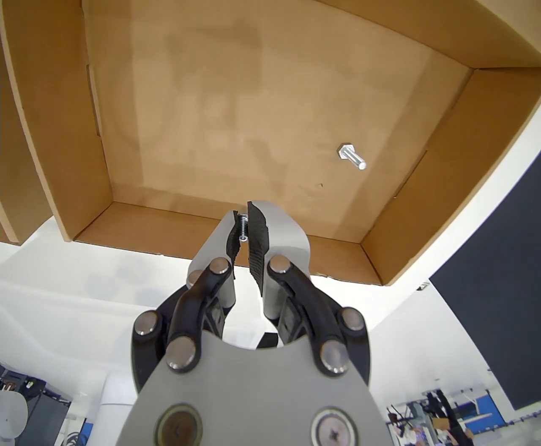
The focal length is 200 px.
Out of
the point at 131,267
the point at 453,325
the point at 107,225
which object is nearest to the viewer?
the point at 107,225

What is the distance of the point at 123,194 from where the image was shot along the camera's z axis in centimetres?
21.3

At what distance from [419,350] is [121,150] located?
3.768 m

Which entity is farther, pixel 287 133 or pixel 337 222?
pixel 337 222

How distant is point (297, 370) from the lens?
0.179 feet

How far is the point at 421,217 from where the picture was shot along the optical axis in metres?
0.181

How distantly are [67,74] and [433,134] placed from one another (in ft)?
0.991

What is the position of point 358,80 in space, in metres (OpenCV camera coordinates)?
(0.079, -0.109, 0.155)

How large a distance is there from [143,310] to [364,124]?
17.00 inches

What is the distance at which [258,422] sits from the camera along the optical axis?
1.79 inches

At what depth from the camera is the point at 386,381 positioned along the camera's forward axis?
123.13 inches

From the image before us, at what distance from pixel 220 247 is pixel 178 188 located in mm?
138

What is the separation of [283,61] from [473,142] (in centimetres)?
16.1

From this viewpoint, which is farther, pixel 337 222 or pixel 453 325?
pixel 453 325

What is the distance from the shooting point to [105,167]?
0.636ft

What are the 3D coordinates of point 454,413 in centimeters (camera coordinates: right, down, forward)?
(390.0, 388.6, 339.9)

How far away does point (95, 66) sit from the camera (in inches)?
5.71

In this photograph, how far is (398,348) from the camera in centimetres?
248.3

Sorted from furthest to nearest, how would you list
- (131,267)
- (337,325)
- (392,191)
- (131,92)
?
(131,267), (392,191), (131,92), (337,325)

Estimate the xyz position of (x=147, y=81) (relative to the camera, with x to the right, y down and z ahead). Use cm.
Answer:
(-8.8, -10.6, 15.3)

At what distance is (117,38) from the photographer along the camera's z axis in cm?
13.6

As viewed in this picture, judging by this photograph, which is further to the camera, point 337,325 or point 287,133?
point 287,133

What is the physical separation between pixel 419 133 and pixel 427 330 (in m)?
2.970
